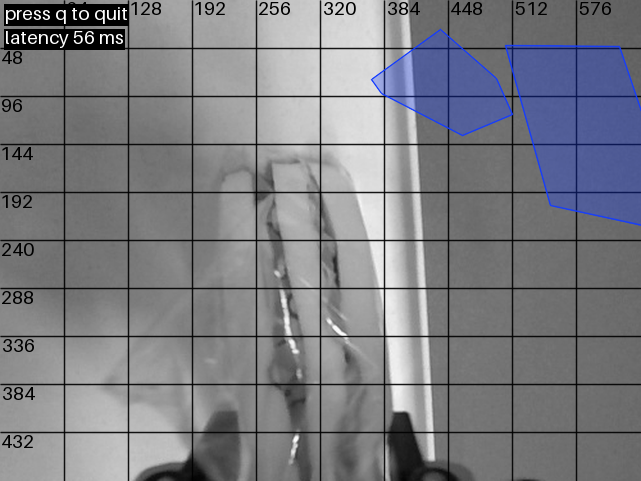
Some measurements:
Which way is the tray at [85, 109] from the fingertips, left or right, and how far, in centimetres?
8 left
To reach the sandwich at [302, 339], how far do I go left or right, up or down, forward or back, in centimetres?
0 left; 3 up; 1 back
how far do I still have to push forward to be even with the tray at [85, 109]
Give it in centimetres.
3
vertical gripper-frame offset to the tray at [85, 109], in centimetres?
10 up
